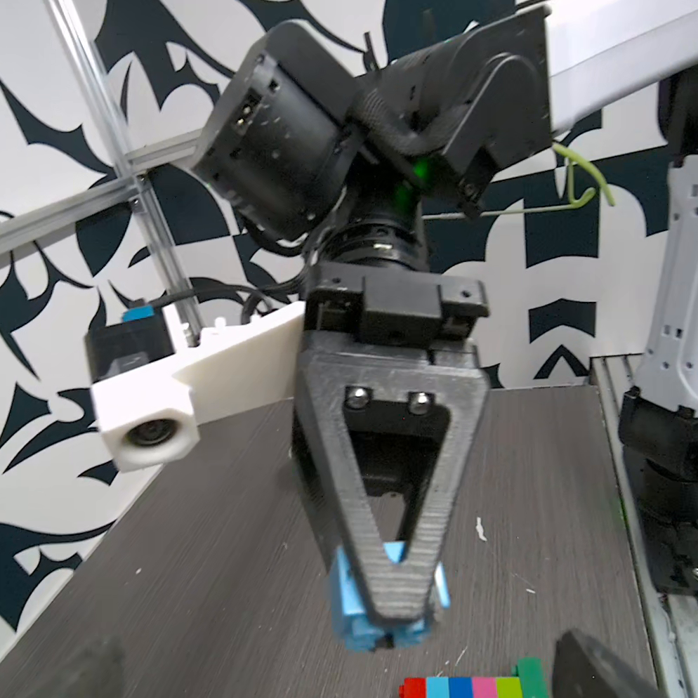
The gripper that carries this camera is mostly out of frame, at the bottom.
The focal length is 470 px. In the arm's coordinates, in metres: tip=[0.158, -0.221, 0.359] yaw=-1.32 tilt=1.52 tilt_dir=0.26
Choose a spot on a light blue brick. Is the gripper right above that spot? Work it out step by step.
Light blue brick: at (350, 613)
Spot straight below the gripper: below the image
Gap right in the image ≈ -0.002 m
Gap up in the image ≈ 0.029 m
Image right, in the arm's axes = (cos(yaw), sin(yaw)) = (cos(-1.32), sin(-1.32)) = (0.248, -0.969)
Image up, in the arm's axes = (-sin(yaw), cos(yaw)) = (0.969, 0.248)
Move = gap right × image right + gap up × image up = -0.002 × (0.248, -0.969) + 0.029 × (0.969, 0.248) = (0.028, 0.009) m
Target = tip + move = (0.158, -0.221) + (0.028, 0.009) = (0.186, -0.212) m
Length of the move = √(0.028² + 0.009²) = 0.029 m
Lined up (within 0.02 m)? 0.029 ≥ 0.02, so no
